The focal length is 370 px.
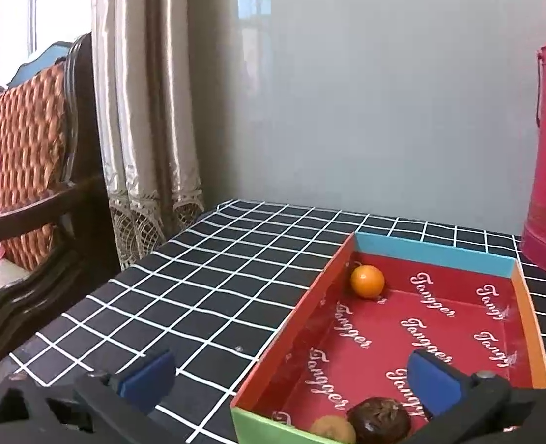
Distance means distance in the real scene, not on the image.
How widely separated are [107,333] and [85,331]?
1.01 inches

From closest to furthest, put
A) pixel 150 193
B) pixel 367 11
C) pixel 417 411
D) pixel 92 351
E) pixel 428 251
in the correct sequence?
pixel 417 411, pixel 92 351, pixel 428 251, pixel 367 11, pixel 150 193

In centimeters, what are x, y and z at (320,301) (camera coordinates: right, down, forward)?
(3.5, 5.9, 26.9)

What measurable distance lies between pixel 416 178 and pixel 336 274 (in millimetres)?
306

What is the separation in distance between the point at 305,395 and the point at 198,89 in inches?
23.48

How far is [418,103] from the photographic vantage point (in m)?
0.50

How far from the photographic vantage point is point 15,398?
7.0 cm

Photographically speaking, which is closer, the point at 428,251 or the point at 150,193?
the point at 428,251

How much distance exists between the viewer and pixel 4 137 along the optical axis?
0.79 metres

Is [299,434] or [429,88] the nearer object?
[299,434]

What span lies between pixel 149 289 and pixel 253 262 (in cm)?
12.5

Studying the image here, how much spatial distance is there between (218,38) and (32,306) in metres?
0.60

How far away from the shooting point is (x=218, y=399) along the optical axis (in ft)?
0.76

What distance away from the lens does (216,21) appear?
0.60 m

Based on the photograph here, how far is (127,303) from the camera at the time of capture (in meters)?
0.35

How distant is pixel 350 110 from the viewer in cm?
55.1

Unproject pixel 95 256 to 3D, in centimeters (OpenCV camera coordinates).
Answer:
(-36.6, 6.2, 68.8)

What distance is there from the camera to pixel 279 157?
2.079 feet

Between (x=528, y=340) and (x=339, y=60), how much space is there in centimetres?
47.9

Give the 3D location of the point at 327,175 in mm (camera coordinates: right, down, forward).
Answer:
(89, -77, 601)

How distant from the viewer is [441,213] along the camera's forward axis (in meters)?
0.53

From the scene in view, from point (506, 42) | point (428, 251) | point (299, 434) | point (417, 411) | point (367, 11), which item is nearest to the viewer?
point (299, 434)

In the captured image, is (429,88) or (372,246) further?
(429,88)
